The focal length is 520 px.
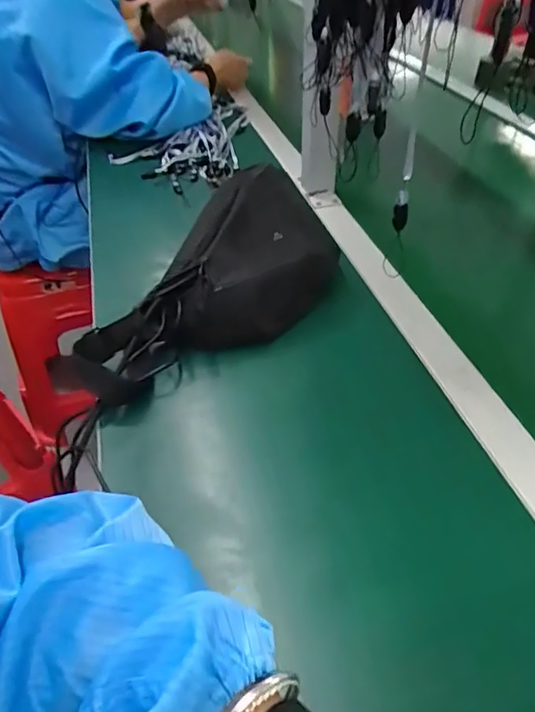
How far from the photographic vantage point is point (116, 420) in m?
0.451

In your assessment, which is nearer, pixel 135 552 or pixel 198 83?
pixel 135 552

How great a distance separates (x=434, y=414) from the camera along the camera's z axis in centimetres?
49.0

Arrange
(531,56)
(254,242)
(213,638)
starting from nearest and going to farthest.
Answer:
1. (213,638)
2. (254,242)
3. (531,56)

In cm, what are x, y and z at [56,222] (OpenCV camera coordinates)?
(-41.3, -26.1, 102.6)

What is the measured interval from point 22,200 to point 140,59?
0.373 metres

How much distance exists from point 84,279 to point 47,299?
0.120 metres

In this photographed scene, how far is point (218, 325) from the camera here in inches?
20.03

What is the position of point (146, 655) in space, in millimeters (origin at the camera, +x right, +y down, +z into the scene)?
(-55, 135, 236)

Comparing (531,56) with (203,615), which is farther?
(531,56)

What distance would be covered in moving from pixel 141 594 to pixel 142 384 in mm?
225

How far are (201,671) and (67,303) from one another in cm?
108.8

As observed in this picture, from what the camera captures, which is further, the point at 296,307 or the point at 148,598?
the point at 296,307

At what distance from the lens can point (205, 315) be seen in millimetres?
500

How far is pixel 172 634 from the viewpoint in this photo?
0.777 feet

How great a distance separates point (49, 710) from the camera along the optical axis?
0.850ft

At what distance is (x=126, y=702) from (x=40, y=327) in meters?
1.141

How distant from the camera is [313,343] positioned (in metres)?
0.499

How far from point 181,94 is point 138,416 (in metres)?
0.581

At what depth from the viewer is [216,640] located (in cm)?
23.8

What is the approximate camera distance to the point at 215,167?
785mm

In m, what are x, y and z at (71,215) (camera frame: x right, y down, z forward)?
(-0.385, -0.275, 1.029)

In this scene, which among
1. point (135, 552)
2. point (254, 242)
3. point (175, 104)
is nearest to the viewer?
point (135, 552)
